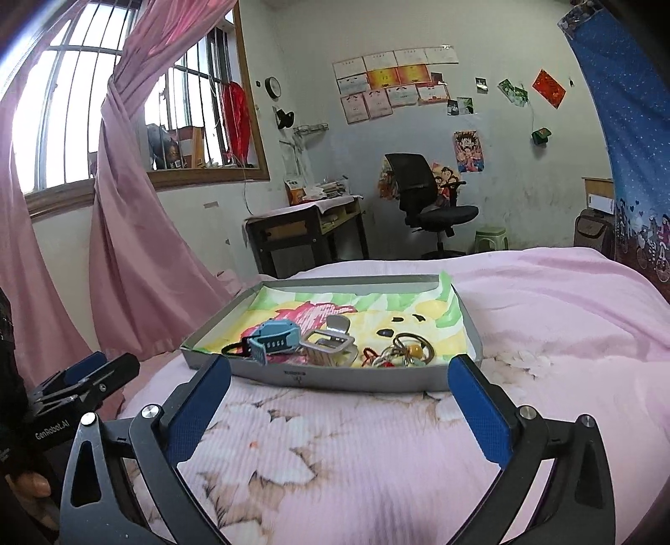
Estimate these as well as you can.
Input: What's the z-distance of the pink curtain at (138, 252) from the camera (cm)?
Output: 55.8
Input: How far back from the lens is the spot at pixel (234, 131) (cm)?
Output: 121.1
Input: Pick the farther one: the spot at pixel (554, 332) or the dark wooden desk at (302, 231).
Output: dark wooden desk at (302, 231)
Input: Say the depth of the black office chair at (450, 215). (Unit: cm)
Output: 159.8
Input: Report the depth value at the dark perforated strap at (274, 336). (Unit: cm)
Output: 27.2
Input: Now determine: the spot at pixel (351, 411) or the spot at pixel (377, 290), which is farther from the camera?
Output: spot at pixel (377, 290)
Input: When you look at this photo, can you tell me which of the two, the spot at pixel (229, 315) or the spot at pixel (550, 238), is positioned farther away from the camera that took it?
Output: spot at pixel (550, 238)
